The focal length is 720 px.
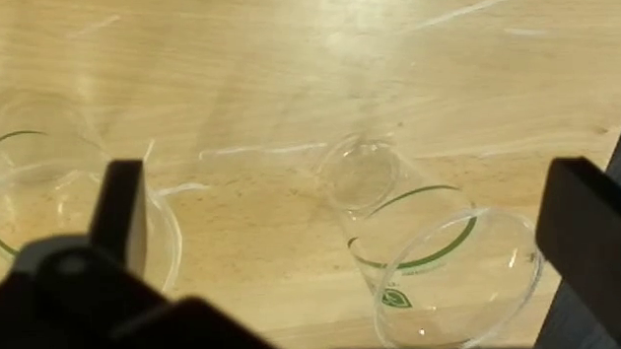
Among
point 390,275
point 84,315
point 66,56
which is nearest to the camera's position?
point 84,315

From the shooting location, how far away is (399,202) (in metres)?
0.467

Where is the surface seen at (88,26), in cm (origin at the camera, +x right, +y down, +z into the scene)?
(-10.8, -7.3, 34.2)

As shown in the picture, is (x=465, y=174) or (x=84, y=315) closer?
(x=84, y=315)

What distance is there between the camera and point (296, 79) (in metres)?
0.400

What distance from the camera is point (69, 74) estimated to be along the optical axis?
35.0 cm

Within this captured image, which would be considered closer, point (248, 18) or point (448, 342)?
point (248, 18)

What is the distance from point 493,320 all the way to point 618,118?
172 mm

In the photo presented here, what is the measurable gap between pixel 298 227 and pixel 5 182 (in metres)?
0.178

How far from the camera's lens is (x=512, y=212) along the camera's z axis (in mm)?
512

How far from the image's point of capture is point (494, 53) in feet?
1.452

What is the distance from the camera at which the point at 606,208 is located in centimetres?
14.4

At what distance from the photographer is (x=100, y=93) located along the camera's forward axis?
0.361m

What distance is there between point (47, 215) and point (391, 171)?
0.208 meters

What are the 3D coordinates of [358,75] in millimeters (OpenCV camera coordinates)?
(26, -56, 415)

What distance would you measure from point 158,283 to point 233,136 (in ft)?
0.344

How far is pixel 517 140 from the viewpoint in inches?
19.06

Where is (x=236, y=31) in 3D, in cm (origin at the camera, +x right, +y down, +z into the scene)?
(-3.9, -7.5, 37.3)

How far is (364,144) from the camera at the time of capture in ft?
1.443

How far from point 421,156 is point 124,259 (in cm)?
35.4

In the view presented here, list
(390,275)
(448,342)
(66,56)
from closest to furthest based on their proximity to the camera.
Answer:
(66,56) < (390,275) < (448,342)

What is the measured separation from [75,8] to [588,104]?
1.090 ft

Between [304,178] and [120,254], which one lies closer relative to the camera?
[120,254]
